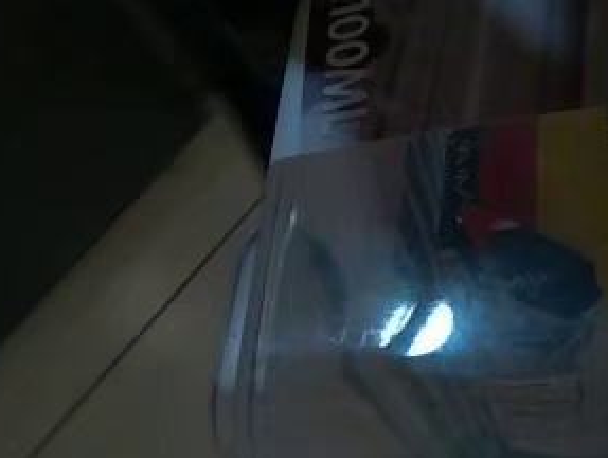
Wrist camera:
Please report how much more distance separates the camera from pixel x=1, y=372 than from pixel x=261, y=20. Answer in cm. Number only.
92.7

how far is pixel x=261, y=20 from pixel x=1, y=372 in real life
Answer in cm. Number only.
99.6

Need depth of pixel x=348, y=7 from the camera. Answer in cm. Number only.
9.1

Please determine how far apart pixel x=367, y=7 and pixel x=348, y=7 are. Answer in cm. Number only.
0.2

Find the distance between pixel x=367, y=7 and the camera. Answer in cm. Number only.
9.0

